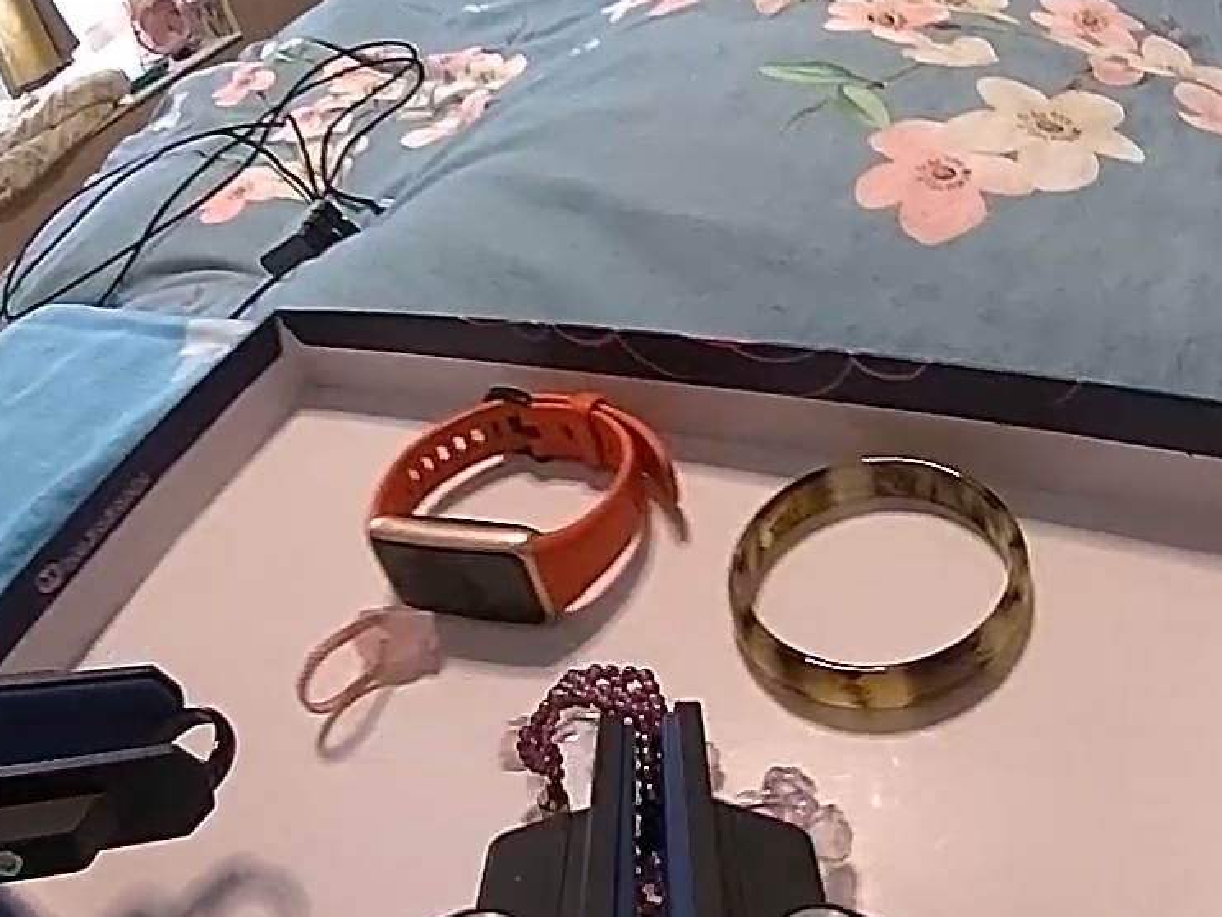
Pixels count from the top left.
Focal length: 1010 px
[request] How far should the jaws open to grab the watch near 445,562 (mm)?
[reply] around 67 mm
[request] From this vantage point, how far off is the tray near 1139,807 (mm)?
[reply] around 154 mm
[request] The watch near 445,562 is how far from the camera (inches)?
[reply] around 8.4 in
